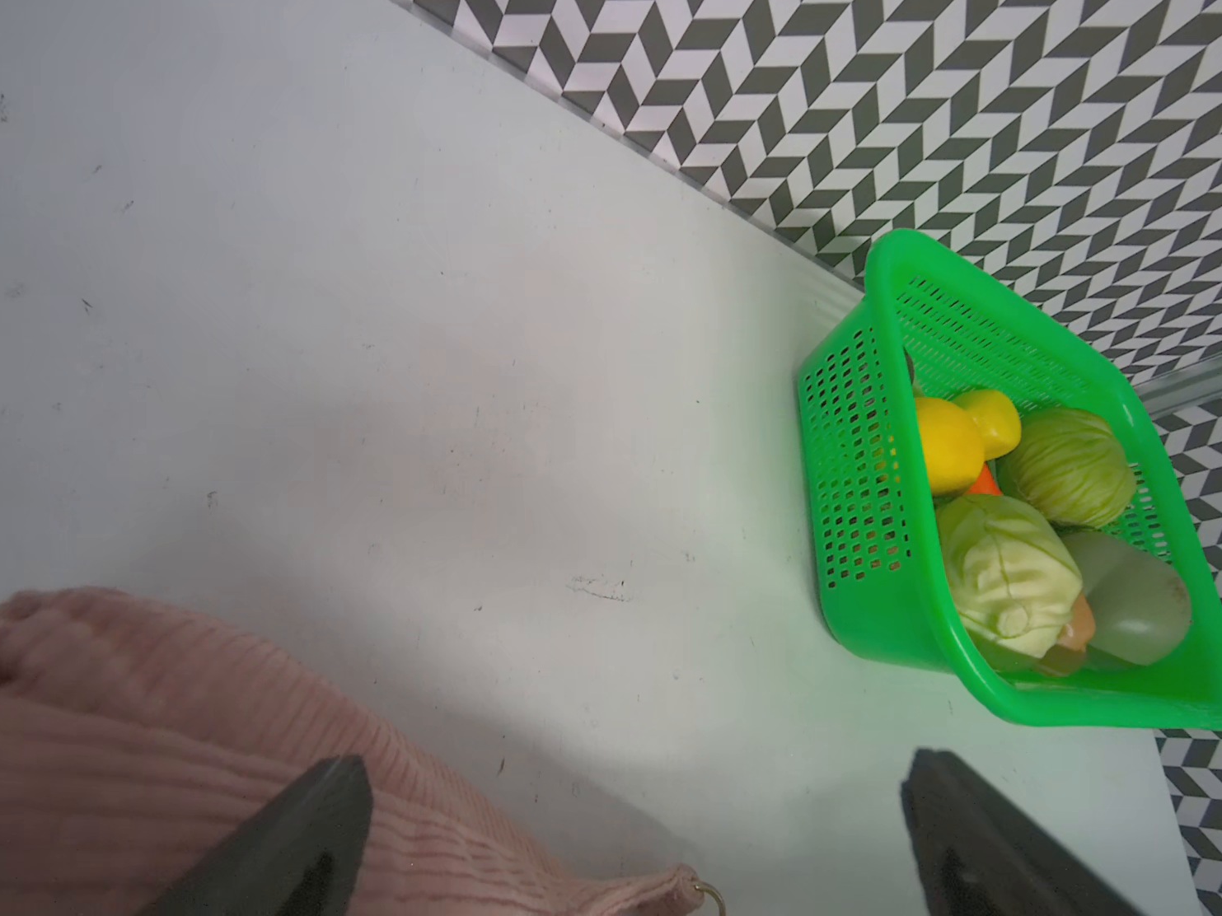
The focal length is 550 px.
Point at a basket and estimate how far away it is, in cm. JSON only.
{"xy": [938, 310], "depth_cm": 38.6}
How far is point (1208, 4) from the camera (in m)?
0.30
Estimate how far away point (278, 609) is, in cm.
20.9
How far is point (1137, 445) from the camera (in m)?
0.44
